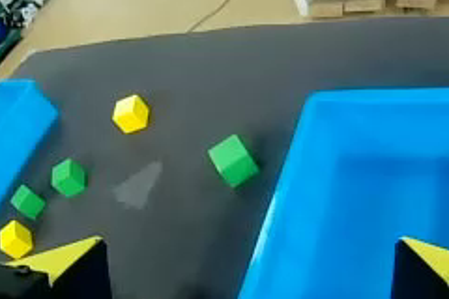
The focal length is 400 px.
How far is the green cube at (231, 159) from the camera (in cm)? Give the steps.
Real size ≈ 4.0 cm
Edges: (220, 142), (245, 180)
Size in pixels = √((245 - 220)² + (180 - 142)²) = 45 px
Distance = focal length × real size / size in pixels = 400 × 4.0 / 45 = 35.6 cm
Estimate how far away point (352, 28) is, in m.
0.442
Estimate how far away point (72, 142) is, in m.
0.512
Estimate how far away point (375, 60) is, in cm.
39.6
